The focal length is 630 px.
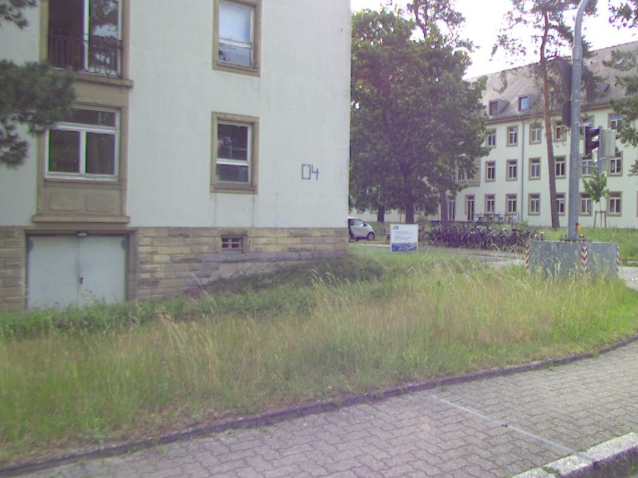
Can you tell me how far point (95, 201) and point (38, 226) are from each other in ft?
4.72

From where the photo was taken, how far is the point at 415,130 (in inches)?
1260

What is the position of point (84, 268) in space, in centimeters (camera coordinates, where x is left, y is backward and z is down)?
(609, -1694, 73)

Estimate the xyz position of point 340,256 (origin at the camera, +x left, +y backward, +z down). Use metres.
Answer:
(-0.71, -19.56, 0.52)

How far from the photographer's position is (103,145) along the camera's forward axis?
1951 cm

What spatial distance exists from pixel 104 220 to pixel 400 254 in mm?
8872

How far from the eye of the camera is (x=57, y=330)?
7355 mm

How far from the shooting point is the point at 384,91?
1366 inches

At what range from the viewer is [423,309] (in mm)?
7190

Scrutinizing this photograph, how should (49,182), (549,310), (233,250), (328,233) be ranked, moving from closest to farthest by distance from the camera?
(549,310)
(49,182)
(233,250)
(328,233)

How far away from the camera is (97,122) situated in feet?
65.5

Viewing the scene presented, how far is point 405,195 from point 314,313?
28867 mm

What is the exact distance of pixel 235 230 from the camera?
18797 millimetres

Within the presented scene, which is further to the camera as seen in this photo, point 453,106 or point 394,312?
point 453,106

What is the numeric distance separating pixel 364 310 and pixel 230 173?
15.7m

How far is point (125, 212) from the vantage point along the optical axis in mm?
17054

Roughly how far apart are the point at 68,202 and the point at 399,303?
35.0 feet

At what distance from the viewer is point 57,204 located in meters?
16.1

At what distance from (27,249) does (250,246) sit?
5917 mm

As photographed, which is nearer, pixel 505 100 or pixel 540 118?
pixel 540 118

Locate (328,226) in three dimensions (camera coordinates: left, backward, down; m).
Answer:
(-0.35, -20.61, -0.41)

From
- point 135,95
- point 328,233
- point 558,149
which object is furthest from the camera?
point 558,149

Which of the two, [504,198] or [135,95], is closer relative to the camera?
[135,95]
